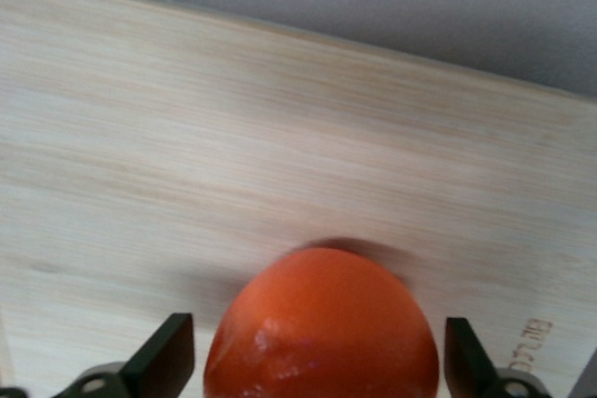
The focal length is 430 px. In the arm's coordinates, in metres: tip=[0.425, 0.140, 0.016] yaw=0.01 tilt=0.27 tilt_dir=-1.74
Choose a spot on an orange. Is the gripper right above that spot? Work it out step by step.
Orange: at (325, 354)
Spot straight below the gripper: (322, 324)
Gap right in the image ~ 0.007 m
Gap up in the image ~ 0.028 m (as if seen from straight overhead; perspective puts the point's pixel below the landing spot)
Image right, in the arm's axes = (cos(yaw), sin(yaw)) = (cos(0.01), sin(0.01)) = (1.000, 0.010)
Image up, in the arm's axes = (-sin(yaw), cos(yaw)) = (-0.010, 1.000)
Move = gap right * image right + gap up * image up = 0.007 * (1.000, 0.010) + 0.028 * (-0.010, 1.000) = (0.007, 0.028) m
Goal = tip + move = (0.425, 0.140) + (0.007, 0.028) = (0.432, 0.168) m
Distance to move = sqrt(0.007**2 + 0.028**2) = 0.029 m
Lined up (within 0.02 m)? 0.029 >= 0.02, so no
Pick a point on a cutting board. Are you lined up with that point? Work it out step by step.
Cutting board: at (173, 146)
Spot straight below the gripper: (322, 324)
Gap right in the image ~ -0.047 m
Gap up in the image ~ 0.075 m
Image right, in the arm's axes = (cos(yaw), sin(yaw)) = (cos(0.01), sin(0.01)) = (1.000, 0.010)
Image up, in the arm's axes = (-sin(yaw), cos(yaw)) = (-0.010, 1.000)
Move = gap right * image right + gap up * image up = -0.047 * (1.000, 0.010) + 0.075 * (-0.010, 1.000) = (-0.048, 0.075) m
Goal = tip + move = (0.425, 0.140) + (-0.048, 0.075) = (0.377, 0.215) m
Distance to move = sqrt((-0.048)**2 + 0.075**2) = 0.089 m
Lined up (within 0.02 m)? 0.089 >= 0.02, so no
